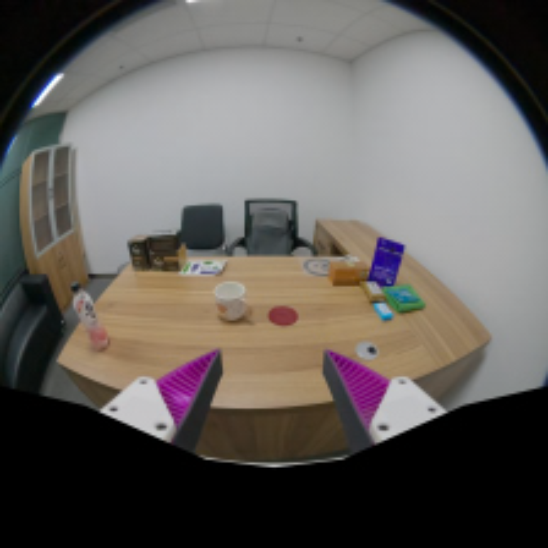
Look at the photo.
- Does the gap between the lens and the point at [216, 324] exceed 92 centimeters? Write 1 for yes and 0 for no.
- 0
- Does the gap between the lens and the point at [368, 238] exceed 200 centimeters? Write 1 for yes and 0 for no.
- 0
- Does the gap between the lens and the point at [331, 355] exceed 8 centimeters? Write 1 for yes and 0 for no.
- 1
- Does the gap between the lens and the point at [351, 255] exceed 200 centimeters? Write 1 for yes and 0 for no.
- 0
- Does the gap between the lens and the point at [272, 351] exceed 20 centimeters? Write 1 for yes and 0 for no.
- 1
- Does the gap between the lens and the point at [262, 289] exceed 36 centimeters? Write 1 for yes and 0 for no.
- 1
